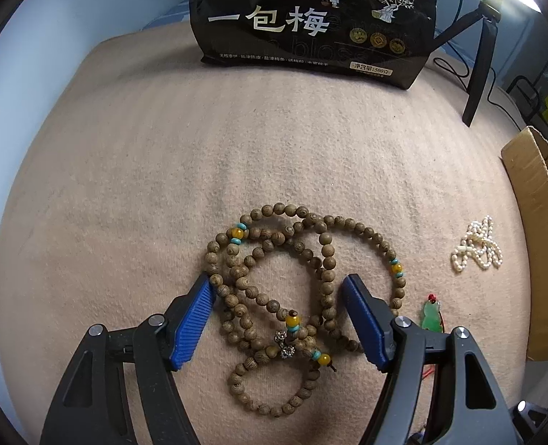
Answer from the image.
real distance point <432, 310> to point <290, 175>: 12.5 cm
the black printed bag at <314, 30> range from camera: 14.8 cm
depth at point <461, 136>: 16.5 cm
point <432, 310> depth value: 10.3 cm
point <163, 98> distance to camera: 16.7 cm
